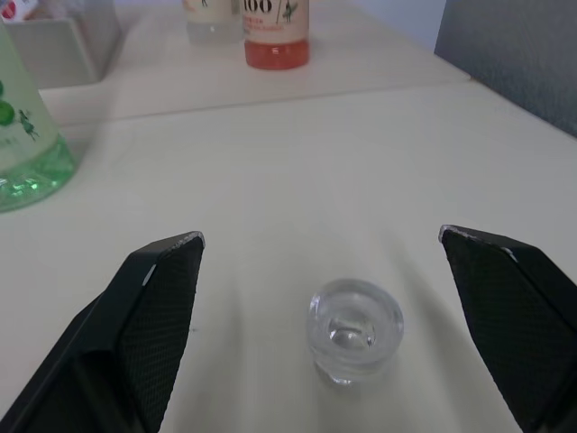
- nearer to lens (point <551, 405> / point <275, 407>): Point <551, 405>.
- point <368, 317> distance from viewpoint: 13.4 centimeters.
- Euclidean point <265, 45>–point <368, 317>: 27.5 centimeters.
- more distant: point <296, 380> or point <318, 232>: Point <318, 232>.
